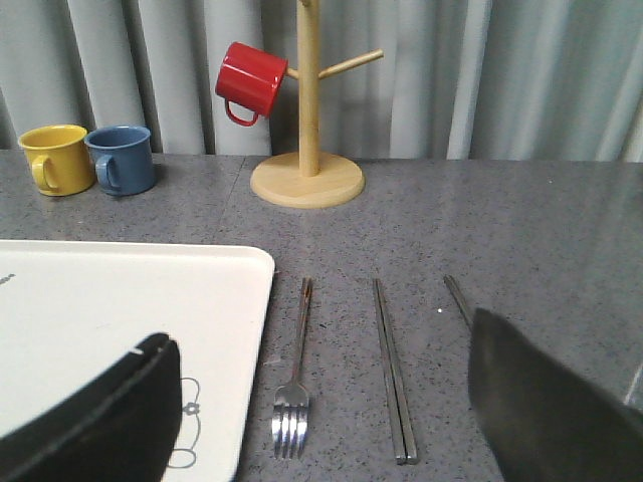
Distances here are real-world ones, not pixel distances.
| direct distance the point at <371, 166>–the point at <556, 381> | 0.620 meters |
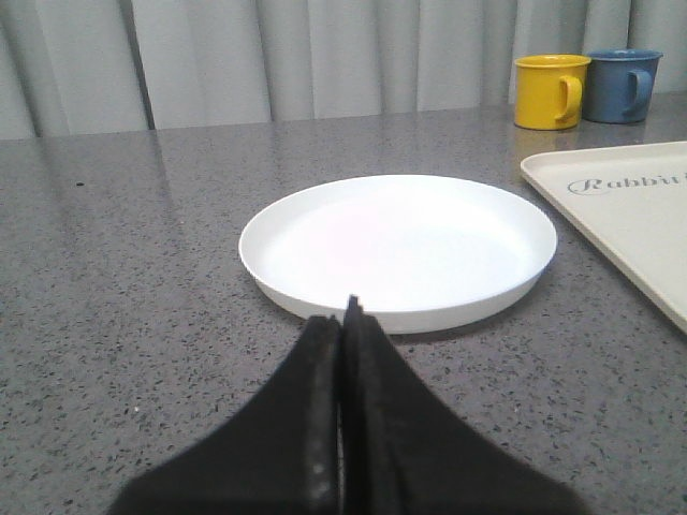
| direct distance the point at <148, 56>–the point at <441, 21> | 0.366 meters |
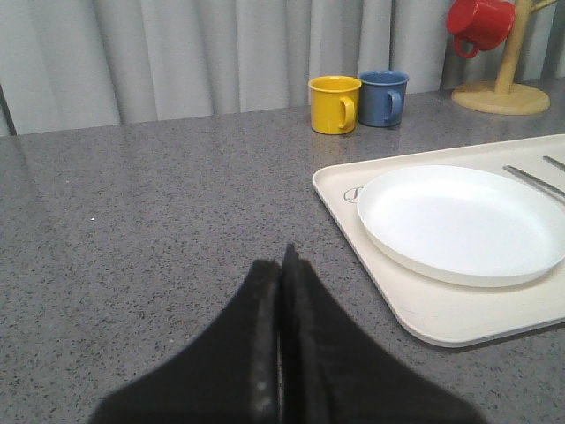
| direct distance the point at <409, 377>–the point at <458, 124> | 0.655 meters |
